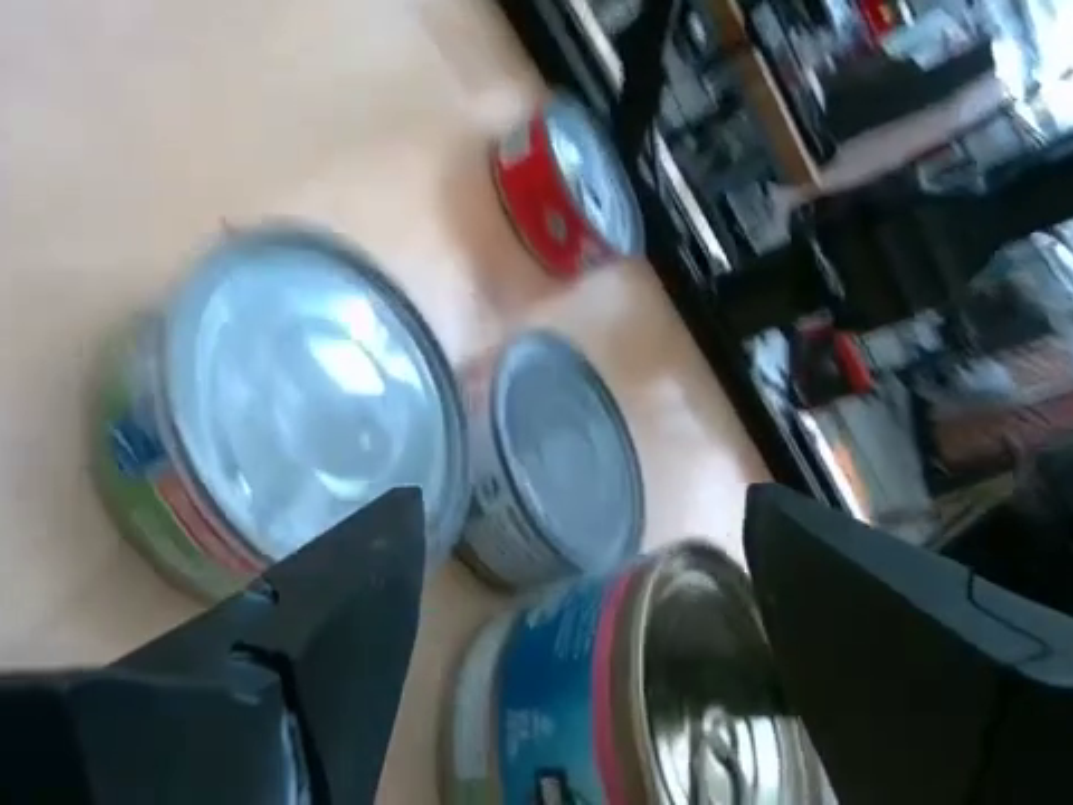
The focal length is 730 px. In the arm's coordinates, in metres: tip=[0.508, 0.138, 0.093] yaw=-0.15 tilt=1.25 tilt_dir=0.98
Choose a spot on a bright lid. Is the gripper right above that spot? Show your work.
Bright lid: at (658, 669)
Spot straight below the gripper: (222, 649)
Gap right in the picture ≈ 0.057 m
Gap up in the picture ≈ -0.003 m
Picture right, in the arm's axes = (cos(yaw), sin(yaw)) = (cos(-0.15), sin(-0.15)) = (0.989, -0.149)
Picture up, in the arm's axes = (-sin(yaw), cos(yaw)) = (0.149, 0.989)
Move = gap right * picture right + gap up * picture up = 0.057 * (0.989, -0.149) + (-0.003) * (0.149, 0.989) = (0.056, -0.011) m
Goal = tip + move = (0.508, 0.138) + (0.056, -0.011) = (0.564, 0.127) m
Length of the move = sqrt(0.056^2 + (-0.011)^2) = 0.057 m
Lined up (within 0.02 m)? 0.057 >= 0.02, so no
